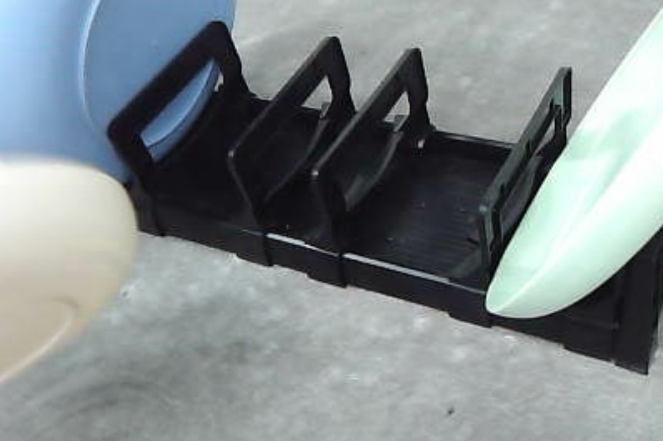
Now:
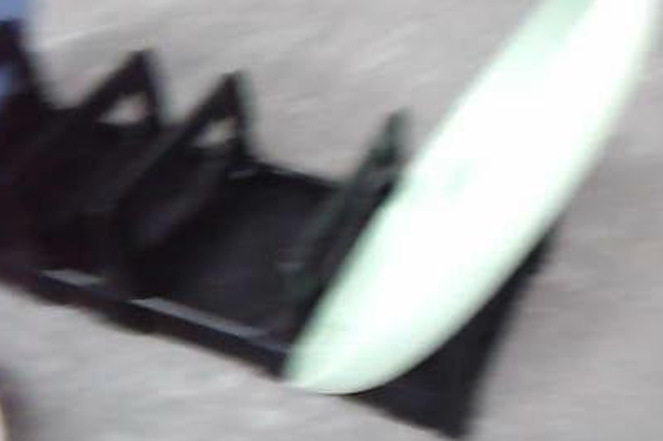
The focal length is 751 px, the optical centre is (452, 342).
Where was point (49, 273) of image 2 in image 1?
[267, 235]
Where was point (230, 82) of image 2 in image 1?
[417, 55]
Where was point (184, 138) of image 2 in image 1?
[373, 109]
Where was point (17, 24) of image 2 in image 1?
[225, 22]
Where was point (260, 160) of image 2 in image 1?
[437, 129]
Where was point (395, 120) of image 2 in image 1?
[567, 77]
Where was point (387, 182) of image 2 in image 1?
[555, 135]
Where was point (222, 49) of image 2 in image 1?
[387, 38]
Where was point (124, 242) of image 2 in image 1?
[336, 200]
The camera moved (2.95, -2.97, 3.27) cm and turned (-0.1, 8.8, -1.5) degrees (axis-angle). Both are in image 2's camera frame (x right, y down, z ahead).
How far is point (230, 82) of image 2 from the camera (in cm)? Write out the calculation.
Match in image 1: (417, 55)
Lens distortion: small
Without the rotation = (417, 55) rotated by (0.1, -8.8, 1.5) degrees = (307, 46)
Shift in x = 307 − 230 = 77 px
Pixels from centre = 307 − 452 = -145 px
Depth = (focal length × move right − pixels from centre × move ahead) ÷ shift = (751 × 2.95 − (-145) × 3.27) ÷ 77 = (2215.45 − (-474.15)) ÷ 77 = 2689.6 ÷ 77 = 34.9 cm
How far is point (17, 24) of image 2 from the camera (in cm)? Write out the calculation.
Match in image 1: (225, 22)
Lens distortion: small
Without the rotation = (225, 22) rotated by (0.1, -8.8, 1.5) degrees = (101, -7)
Shift in x = 101 − 17 = 84 px
Pixels from centre = 101 − 452 = -351 px
Depth = (focal length × move right − pixels from centre × move ahead) ÷ shift = (751 × 2.95 − (-351) × 3.27) ÷ 84 = (2215.45 − (-1147.77)) ÷ 84 = 3363.22 ÷ 84 = 40.0 cm
